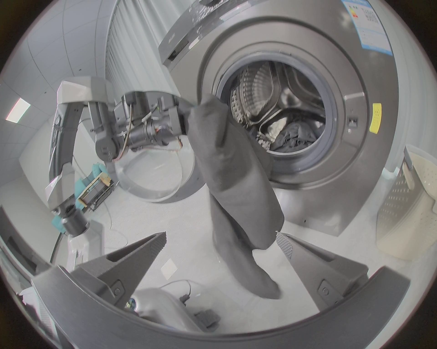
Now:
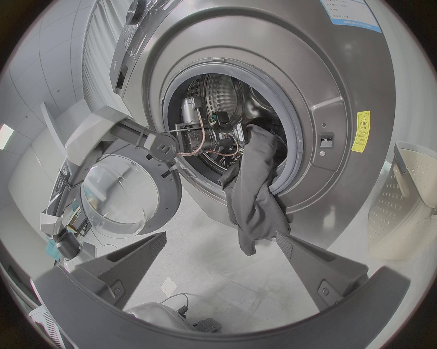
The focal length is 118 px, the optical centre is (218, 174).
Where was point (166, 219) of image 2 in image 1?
[194, 191]
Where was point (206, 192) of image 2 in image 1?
hidden
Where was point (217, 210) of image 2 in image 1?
hidden
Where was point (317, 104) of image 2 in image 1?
[348, 95]
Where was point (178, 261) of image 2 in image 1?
[194, 238]
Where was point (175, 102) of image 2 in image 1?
[231, 78]
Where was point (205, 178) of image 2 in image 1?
hidden
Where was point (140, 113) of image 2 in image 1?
[188, 85]
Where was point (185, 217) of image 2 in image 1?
[203, 198]
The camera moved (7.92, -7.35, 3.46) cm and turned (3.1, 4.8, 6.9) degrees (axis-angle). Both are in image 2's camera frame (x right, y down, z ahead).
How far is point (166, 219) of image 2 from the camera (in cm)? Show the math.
Same point in image 1: (194, 191)
Lens distortion: too large to triangulate
Depth by eye ≈ 44.8 cm
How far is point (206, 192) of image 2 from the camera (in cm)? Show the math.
Same point in image 1: hidden, so can't triangulate
Depth by eye ≈ 43.8 cm
